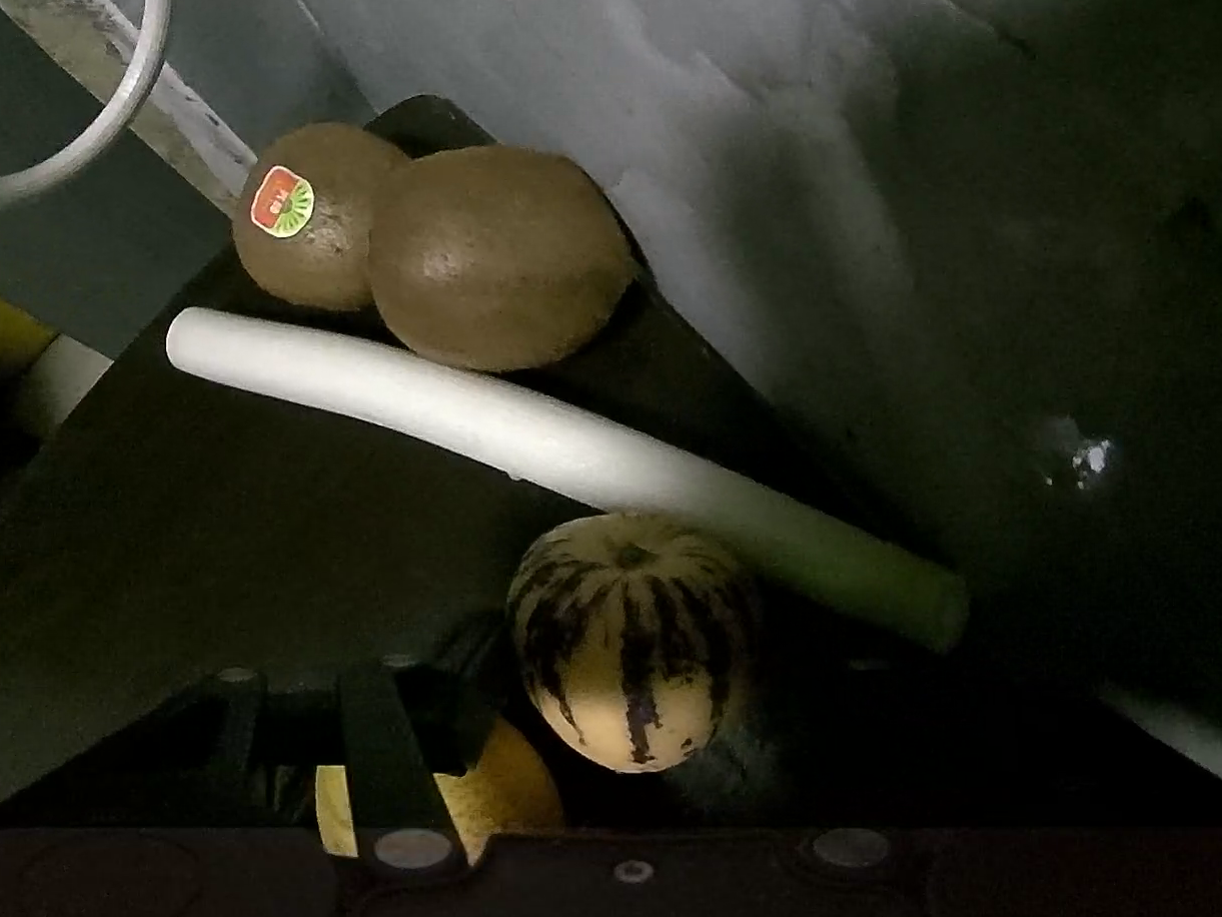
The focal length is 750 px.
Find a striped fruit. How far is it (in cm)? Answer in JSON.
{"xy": [634, 614], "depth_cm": 13.3}
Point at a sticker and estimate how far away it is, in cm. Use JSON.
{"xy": [283, 203], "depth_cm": 18.6}
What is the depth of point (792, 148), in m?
0.091
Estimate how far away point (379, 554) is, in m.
0.199
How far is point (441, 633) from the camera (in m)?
0.190
